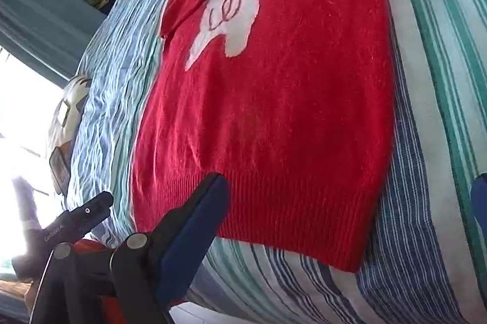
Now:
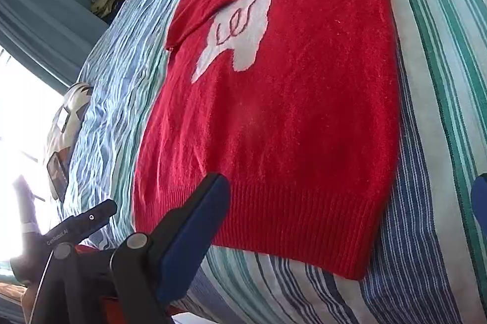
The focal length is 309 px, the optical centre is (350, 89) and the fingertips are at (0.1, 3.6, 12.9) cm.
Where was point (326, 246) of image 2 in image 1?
[320, 238]
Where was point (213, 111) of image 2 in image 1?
[205, 99]
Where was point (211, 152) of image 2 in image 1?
[204, 141]
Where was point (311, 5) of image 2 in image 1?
out of view
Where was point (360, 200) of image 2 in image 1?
[354, 190]
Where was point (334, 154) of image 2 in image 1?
[326, 141]
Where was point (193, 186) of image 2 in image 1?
[188, 176]
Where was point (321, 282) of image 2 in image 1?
[317, 273]
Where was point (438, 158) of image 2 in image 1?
[434, 145]
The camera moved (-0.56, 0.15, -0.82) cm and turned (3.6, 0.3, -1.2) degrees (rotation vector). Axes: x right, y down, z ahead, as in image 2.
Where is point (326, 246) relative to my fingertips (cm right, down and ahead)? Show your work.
In image 1: (320, 238)
Lens distortion: too large to triangulate
Estimated depth ~ 16.2 cm
Right of the camera ~ -1.4 cm
Down from the camera ~ 9.1 cm
Offset = (right, down, depth) - fingertips = (-1.4, 9.1, 16.2) - (0.1, 3.6, 12.9) = (-1.5, 5.5, 3.3) cm
Would the fingertips close on that exact spot? no
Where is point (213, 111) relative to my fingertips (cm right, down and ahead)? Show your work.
In image 1: (205, 99)
Lens distortion: too large to triangulate
Estimated depth ~ 25.4 cm
Right of the camera ~ -12.2 cm
Down from the camera ~ 1.9 cm
Offset = (right, down, depth) - fingertips = (-12.2, 1.9, 25.4) - (0.1, 3.6, 12.9) = (-12.3, -1.7, 12.5) cm
Would the fingertips close on that exact spot? no
